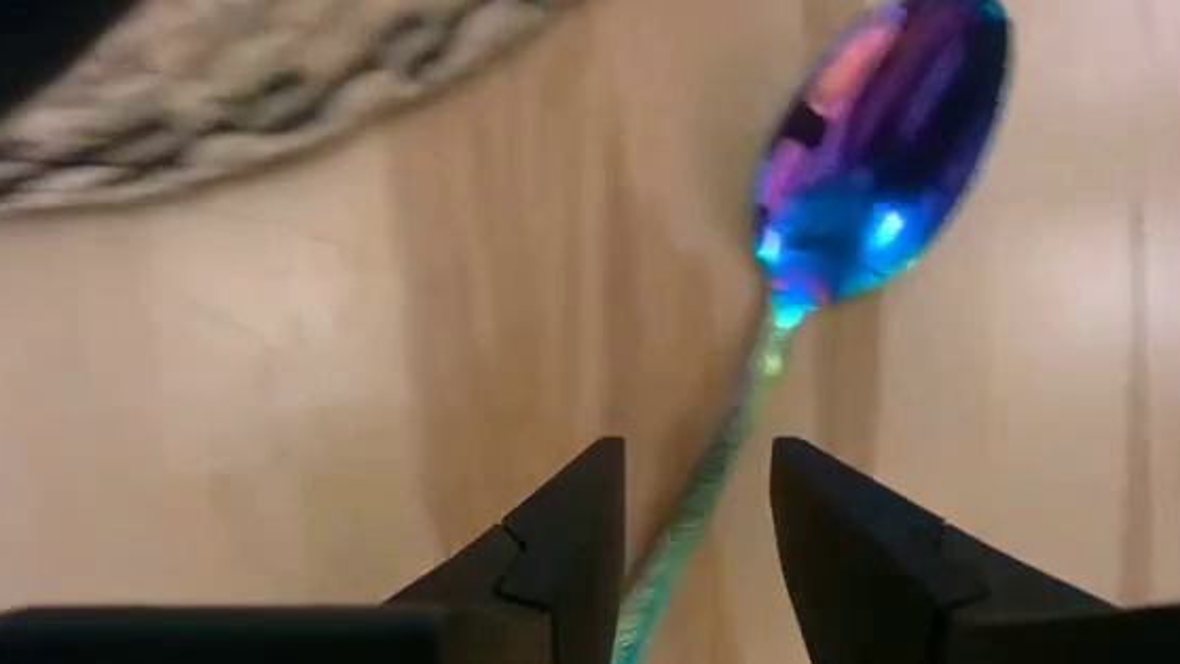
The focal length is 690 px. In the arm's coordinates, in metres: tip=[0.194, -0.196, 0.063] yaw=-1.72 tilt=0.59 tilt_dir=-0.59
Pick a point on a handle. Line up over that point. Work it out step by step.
Handle: at (728, 438)
Where the gripper would land: (637, 474)
Error right in the picture ≈ 0.021 m
Error up in the picture ≈ 0.008 m
Picture right, in the arm's axes = (cos(yaw), sin(yaw)) = (cos(-1.72), sin(-1.72)) = (-0.149, -0.989)
Picture up, in the arm's axes = (-sin(yaw), cos(yaw)) = (0.989, -0.149)
Move = error right × picture right + error up × picture up = 0.021 × (-0.149, -0.989) + 0.008 × (0.989, -0.149) = (0.005, -0.022) m
Goal = tip + move = (0.194, -0.196) + (0.005, -0.022) = (0.199, -0.218) m
Distance to move = √(0.005² + (-0.022)²) = 0.023 m
Lined up to begin with (within 0.02 m)? 0.023 ≥ 0.02, so no
